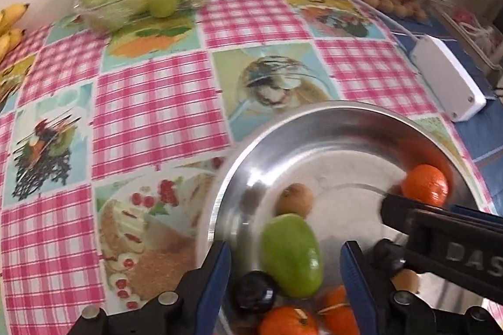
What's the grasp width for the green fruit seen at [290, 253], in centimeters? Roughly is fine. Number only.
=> 4
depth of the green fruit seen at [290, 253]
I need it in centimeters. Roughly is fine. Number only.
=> 16
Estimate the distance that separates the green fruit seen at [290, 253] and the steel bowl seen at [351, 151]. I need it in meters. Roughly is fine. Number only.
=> 0.11
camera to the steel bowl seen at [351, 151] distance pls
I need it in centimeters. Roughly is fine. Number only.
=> 23
